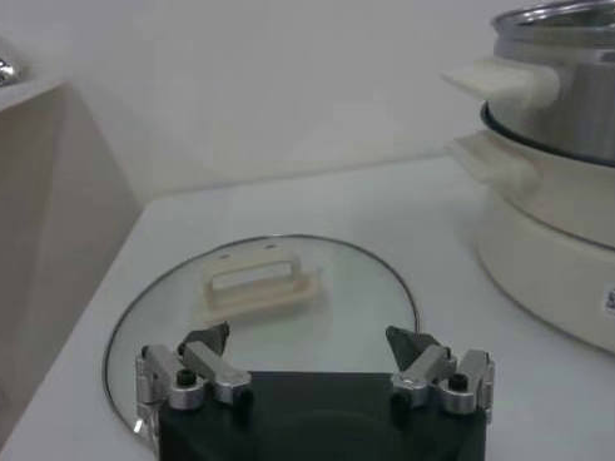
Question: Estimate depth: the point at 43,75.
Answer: 55.4 cm

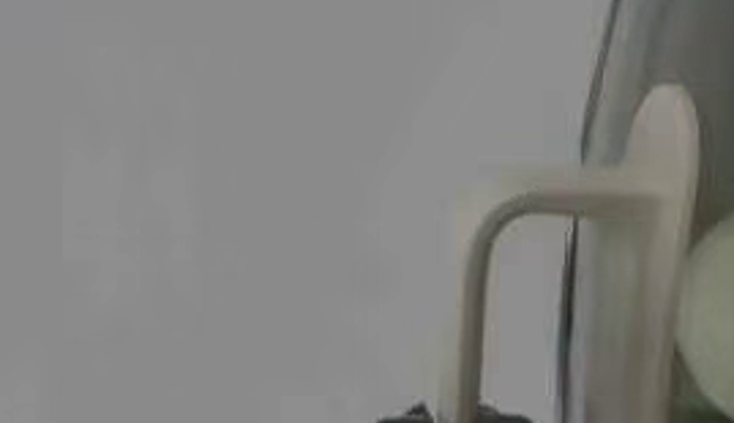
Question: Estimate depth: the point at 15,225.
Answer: 49.4 cm

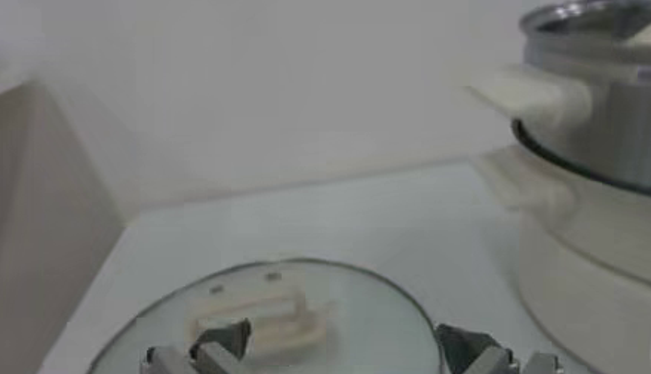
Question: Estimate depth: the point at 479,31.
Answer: 60.1 cm

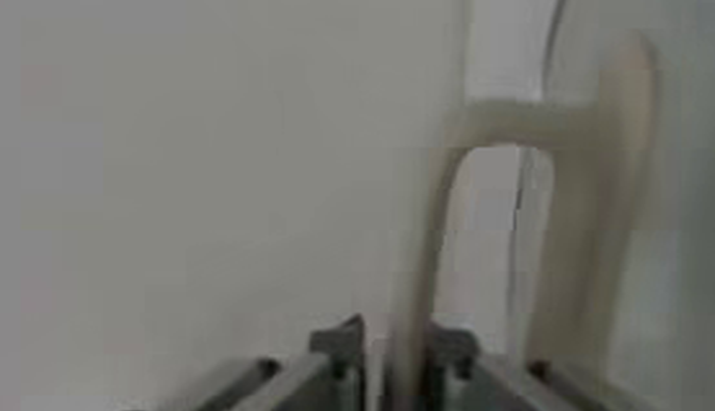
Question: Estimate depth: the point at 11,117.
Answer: 49.9 cm

